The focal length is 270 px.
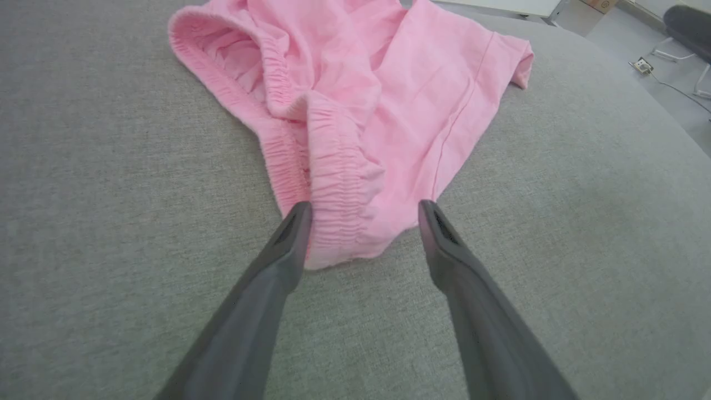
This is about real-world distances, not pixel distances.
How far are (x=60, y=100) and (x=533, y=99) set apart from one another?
0.378 meters

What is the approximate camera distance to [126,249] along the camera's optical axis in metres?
0.117

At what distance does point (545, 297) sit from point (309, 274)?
0.490ft

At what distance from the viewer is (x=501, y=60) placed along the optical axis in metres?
0.256

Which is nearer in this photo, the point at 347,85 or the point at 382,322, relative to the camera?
the point at 382,322

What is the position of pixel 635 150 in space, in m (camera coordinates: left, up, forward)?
(-0.317, 0.044, 0.292)

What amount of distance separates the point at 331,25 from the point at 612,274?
0.276 m

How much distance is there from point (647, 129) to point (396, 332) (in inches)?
17.02

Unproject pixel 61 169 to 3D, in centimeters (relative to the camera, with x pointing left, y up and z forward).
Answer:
(14.2, 1.0, 12.4)

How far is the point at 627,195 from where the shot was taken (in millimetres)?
244

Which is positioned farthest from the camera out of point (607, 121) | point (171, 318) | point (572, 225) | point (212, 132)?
point (607, 121)

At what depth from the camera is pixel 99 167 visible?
0.130 meters

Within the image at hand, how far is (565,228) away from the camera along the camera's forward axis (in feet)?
0.653

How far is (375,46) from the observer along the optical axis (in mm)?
226

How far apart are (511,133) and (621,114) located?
0.228 metres

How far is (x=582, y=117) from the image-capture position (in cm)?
29.2

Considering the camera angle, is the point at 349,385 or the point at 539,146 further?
the point at 539,146

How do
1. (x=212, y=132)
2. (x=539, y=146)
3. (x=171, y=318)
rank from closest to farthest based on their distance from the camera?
(x=171, y=318), (x=212, y=132), (x=539, y=146)

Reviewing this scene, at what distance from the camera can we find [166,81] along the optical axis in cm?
16.7

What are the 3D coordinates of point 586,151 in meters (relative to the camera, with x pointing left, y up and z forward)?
(-0.225, 0.037, 0.257)

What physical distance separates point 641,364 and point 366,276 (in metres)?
0.198

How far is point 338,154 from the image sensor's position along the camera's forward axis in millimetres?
116

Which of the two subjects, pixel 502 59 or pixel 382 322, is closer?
pixel 382 322
